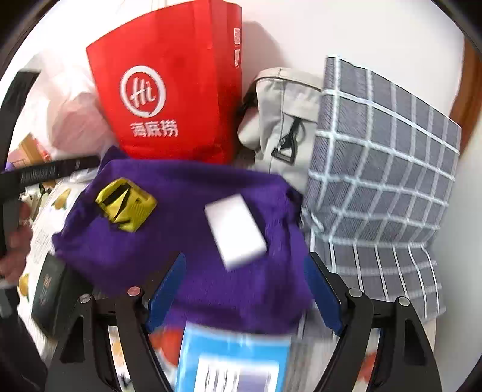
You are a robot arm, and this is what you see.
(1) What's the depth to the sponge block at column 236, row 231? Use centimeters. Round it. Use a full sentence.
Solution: The range from the camera to the sponge block at column 236, row 231 is 21 cm.
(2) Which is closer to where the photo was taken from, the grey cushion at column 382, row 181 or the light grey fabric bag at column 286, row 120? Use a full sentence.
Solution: Of the grey cushion at column 382, row 181 and the light grey fabric bag at column 286, row 120, nearest the camera position is the grey cushion.
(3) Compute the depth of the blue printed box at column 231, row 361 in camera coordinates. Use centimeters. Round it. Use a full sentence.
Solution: The z-distance from the camera to the blue printed box at column 231, row 361 is 11 cm.
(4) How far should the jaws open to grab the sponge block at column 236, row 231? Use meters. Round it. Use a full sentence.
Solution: Width-wise, the sponge block at column 236, row 231 comes in at 0.05 m.
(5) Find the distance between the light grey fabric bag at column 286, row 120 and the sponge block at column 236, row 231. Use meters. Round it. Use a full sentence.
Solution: The Euclidean distance from the light grey fabric bag at column 286, row 120 to the sponge block at column 236, row 231 measures 0.15 m.
